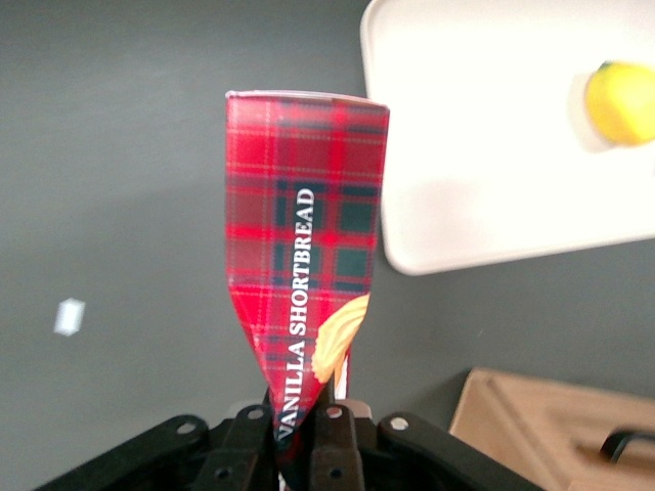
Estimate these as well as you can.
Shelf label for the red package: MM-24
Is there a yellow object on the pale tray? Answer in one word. Yes
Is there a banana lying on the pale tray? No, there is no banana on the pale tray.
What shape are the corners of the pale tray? The corners of the pale tray are rounded.
What's the depth to the cream tray @ 470,153 (inches)? 15 inches.
Is point 146,420 located more distant from the camera compared to the box @ 302,267? Yes.
How far away from the viewer does point 522,203 sit (inches)? 16 inches.
Which would the camera see as farther away: point 302,281 or point 53,371? Point 53,371.
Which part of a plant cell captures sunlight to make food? The chloroplast captures sunlight to make food.
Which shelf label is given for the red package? The shelf label for the red package is MM-24.
